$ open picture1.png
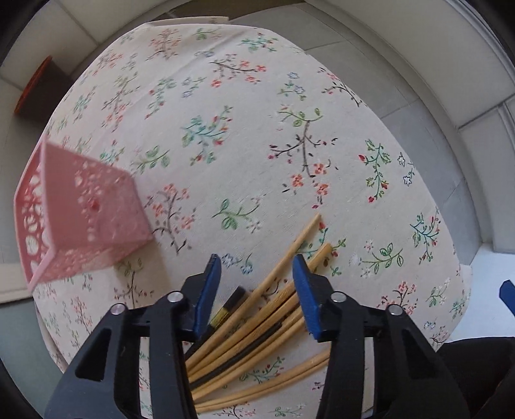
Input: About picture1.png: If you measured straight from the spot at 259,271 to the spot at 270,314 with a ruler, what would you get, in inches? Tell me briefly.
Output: Straight line: 1.5 in.
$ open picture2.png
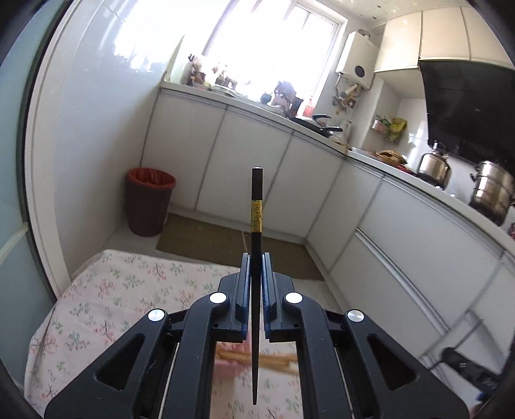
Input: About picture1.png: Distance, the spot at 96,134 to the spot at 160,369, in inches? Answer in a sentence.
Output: My estimate is 10.3 in.
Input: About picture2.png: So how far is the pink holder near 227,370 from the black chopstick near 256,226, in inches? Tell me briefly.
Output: approx 11.4 in
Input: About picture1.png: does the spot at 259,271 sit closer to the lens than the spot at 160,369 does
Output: nope
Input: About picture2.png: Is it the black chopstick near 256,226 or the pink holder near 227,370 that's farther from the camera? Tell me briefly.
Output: Probably the pink holder.
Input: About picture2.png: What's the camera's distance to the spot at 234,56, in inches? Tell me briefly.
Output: 52.7 in.
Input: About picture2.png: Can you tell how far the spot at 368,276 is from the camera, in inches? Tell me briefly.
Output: 32.2 in.
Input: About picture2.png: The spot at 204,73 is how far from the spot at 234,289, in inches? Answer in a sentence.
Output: It's about 67.5 in.
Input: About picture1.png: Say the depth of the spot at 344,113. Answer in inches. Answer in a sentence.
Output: That's 6.2 in.
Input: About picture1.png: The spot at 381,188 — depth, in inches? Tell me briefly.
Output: 6.0 in.
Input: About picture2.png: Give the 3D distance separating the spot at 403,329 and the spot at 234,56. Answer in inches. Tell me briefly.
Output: Roughly 84.4 in in a straight line.
